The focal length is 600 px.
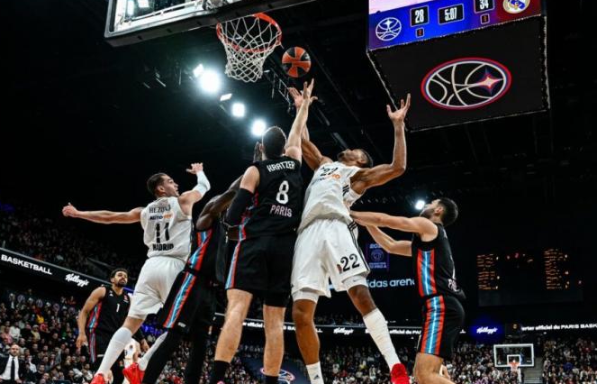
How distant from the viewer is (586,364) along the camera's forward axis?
24.6 metres

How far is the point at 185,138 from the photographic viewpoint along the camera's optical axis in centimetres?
1920

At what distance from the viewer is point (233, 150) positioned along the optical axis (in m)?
20.3

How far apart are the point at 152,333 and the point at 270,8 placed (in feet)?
62.0

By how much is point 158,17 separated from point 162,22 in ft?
0.39

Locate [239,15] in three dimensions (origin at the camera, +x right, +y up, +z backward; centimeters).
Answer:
(-67, 197, -677)

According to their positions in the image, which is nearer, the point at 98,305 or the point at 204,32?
the point at 98,305

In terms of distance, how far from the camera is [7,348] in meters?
13.5

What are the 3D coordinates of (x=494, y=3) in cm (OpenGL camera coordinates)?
(259, 249, -795)

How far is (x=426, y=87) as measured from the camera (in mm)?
10522

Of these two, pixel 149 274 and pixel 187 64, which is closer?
pixel 149 274

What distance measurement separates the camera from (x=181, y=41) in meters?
13.9

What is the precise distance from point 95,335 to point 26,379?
6069 mm

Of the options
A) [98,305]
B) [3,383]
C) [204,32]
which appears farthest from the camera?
[204,32]

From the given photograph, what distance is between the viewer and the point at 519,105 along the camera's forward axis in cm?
1054

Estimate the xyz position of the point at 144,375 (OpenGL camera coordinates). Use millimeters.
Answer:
(-1107, -1317, -4354)

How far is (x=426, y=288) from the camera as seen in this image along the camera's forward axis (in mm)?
5110

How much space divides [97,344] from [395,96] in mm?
6356

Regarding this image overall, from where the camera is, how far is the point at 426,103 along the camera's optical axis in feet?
36.0

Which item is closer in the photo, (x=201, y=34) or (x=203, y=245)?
(x=203, y=245)

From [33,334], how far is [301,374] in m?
14.8

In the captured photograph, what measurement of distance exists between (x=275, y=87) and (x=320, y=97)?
1549mm

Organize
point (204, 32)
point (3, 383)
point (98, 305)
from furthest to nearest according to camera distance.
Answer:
1. point (204, 32)
2. point (3, 383)
3. point (98, 305)
